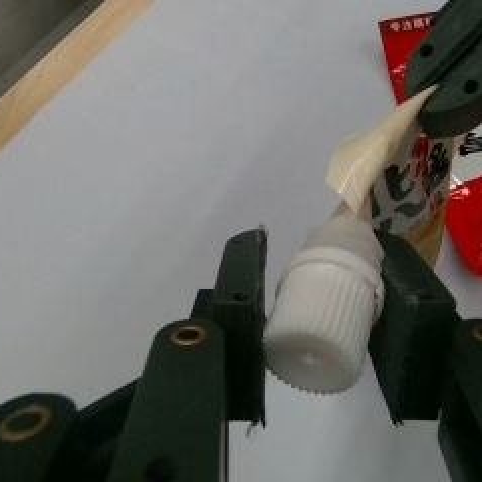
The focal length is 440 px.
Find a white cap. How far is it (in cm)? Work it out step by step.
Pixel: (328, 306)
Edges: (280, 288), (375, 318)
Size in pixels = √((375 - 280)² + (318 - 288)²) = 100 px
Physical size ≈ 1.9 cm
Depth = focal length × physical size / size in pixels = 440 × 1.9 / 100 = 8.4 cm
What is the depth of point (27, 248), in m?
0.32
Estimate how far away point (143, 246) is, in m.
0.30
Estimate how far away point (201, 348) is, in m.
0.07
